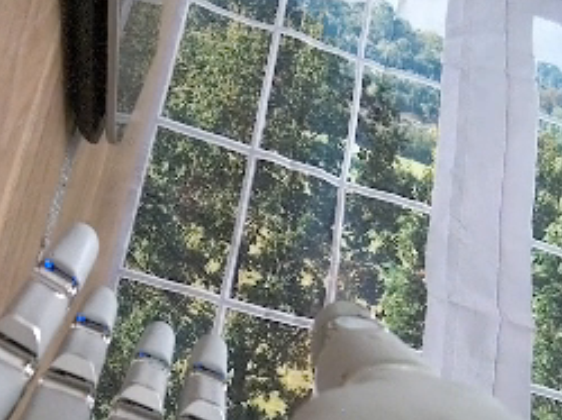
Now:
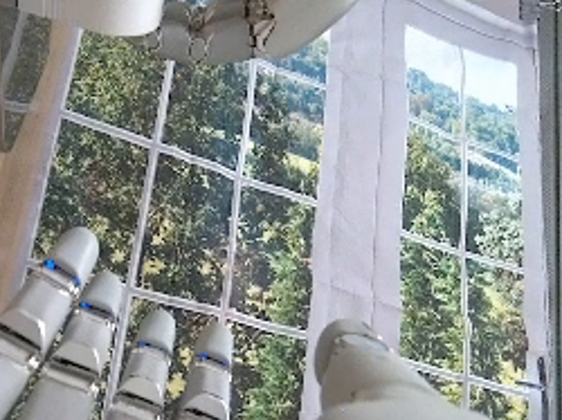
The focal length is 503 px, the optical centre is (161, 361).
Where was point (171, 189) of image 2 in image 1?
[271, 196]
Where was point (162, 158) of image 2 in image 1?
[262, 164]
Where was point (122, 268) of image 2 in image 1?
[216, 279]
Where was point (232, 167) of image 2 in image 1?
[336, 172]
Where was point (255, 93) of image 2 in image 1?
[361, 94]
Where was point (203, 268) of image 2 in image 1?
[303, 279]
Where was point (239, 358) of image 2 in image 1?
hidden
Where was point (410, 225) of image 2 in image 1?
[542, 234]
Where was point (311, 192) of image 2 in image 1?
[425, 198]
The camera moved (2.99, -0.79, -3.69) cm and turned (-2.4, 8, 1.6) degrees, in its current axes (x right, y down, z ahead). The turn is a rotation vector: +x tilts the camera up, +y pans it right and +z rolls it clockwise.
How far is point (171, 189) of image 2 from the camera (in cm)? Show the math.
In image 1: (271, 196)
Lens distortion: small, but non-square pixels can throw off triangulation
Estimated depth ≈ 69.6 cm
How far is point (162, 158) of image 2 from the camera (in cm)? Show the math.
In image 1: (262, 164)
Lens distortion: small, but non-square pixels can throw off triangulation
Estimated depth ≈ 70.2 cm
